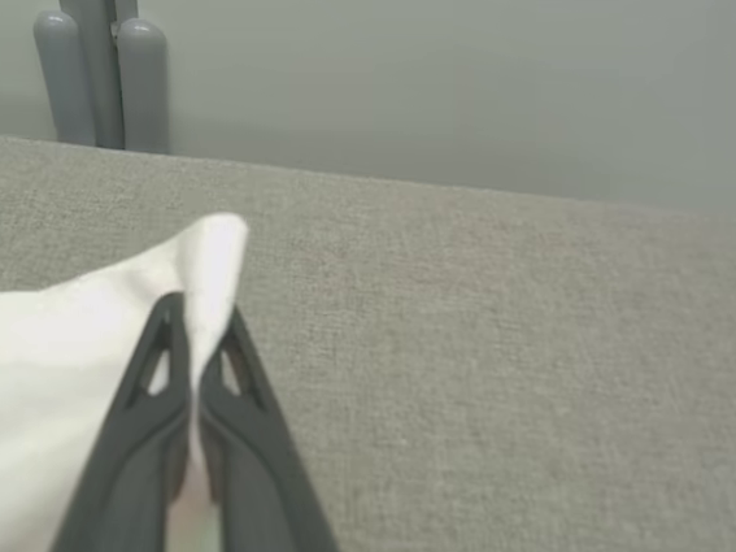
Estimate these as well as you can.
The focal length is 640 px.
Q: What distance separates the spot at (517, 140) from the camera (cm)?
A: Somewhere near 58.6 cm.
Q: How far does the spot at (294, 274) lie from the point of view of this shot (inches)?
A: Close to 9.1 in.
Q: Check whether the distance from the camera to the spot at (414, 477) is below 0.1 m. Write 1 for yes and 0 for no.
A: 0
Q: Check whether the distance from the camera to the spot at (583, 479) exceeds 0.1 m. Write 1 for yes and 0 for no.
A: 1
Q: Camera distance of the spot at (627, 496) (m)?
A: The camera is 0.211 m from the spot at (627, 496).
